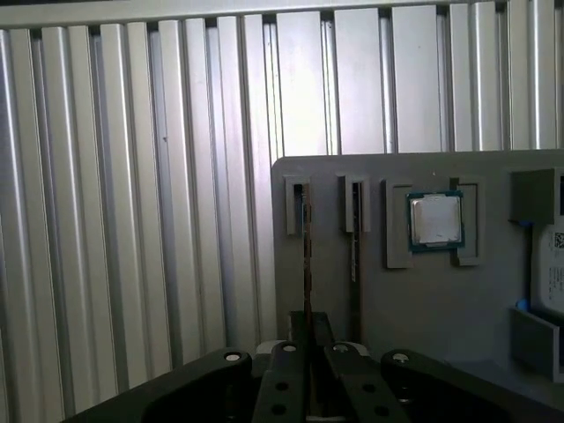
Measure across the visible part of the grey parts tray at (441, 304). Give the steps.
Physical size ≈ 17.0 cm
Opposite edges: (276, 274), (528, 274)
Size in the image = 528 - 276 = 252 px
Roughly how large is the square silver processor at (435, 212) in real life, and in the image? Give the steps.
Physical size ≈ 3.3 cm
Opposite edges: (435, 194), (436, 246)
Size in the image = sqrt((436 - 435)^2 + (246 - 194)^2) = 52 px
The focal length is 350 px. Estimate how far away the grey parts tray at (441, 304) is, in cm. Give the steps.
Depth = focal length * physical size / size in the image = 350 * 17.0 / 252 = 23.6 cm
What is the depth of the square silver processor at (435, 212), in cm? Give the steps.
Depth = focal length * physical size / size in the image = 350 * 3.3 / 52 = 22.2 cm
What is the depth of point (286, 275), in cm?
23.5
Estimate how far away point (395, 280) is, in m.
0.234
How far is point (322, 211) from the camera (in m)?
0.231
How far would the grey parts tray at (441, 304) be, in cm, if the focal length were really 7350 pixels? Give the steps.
Depth = focal length * physical size / size in the image = 7350 * 17.0 / 252 = 495.8 cm
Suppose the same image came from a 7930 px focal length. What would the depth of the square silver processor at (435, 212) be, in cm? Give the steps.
Depth = focal length * physical size / size in the image = 7930 * 3.3 / 52 = 503.2 cm
